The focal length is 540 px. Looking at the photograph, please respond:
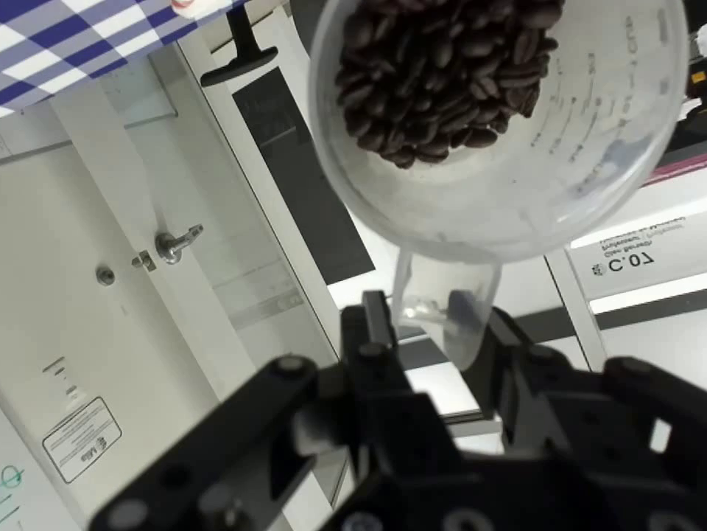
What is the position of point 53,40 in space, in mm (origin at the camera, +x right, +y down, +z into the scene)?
(-245, -184, 428)

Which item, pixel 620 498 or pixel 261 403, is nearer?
pixel 620 498

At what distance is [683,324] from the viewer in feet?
8.34

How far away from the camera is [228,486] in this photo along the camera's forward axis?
0.09m

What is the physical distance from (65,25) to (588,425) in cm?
46.8

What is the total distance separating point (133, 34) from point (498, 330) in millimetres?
514

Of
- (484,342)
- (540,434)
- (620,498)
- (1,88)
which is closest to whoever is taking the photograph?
(620,498)

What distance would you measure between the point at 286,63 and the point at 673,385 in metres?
2.50

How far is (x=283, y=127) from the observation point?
253.3 cm

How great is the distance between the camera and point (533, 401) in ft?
0.35

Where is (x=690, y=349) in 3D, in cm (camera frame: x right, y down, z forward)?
(153.8, 38.3, 257.2)

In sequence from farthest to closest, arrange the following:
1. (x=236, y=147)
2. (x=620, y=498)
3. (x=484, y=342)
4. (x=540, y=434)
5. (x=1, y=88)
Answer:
(x=236, y=147) > (x=1, y=88) > (x=484, y=342) > (x=540, y=434) > (x=620, y=498)

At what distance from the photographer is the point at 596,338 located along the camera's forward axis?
2702mm

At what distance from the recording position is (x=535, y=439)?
105 millimetres

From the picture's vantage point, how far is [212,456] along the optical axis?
0.304 ft

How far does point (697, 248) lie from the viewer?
95.09 inches

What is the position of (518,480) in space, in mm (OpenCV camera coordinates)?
(28, 36, 93)

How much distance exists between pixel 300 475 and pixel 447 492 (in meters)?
0.05

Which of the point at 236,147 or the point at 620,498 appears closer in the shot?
the point at 620,498

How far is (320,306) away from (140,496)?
275.9cm

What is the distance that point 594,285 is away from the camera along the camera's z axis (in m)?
2.61
